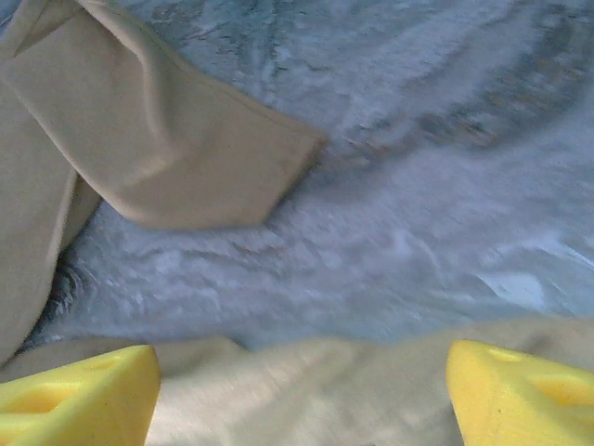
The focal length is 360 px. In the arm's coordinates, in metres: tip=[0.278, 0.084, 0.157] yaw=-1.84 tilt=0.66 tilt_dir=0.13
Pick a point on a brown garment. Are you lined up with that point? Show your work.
Brown garment: at (108, 116)
Where the gripper would land if it went straight down: (368, 313)
Error right in the image ≈ -0.201 m
Error up in the image ≈ 0.158 m
Image right, in the arm's axes = (cos(yaw), sin(yaw)) = (cos(-1.84), sin(-1.84)) = (-0.266, -0.964)
Image up, in the arm's axes = (-sin(yaw), cos(yaw)) = (0.964, -0.266)
Move = error right × image right + error up × image up = -0.201 × (-0.266, -0.964) + 0.158 × (0.964, -0.266) = (0.206, 0.152) m
Goal = tip + move = (0.278, 0.084) + (0.206, 0.152) = (0.484, 0.236) m
Distance to move = √(0.206² + 0.152²) = 0.256 m
Lined up (within 0.02 m)? 0.256 ≥ 0.02, so no
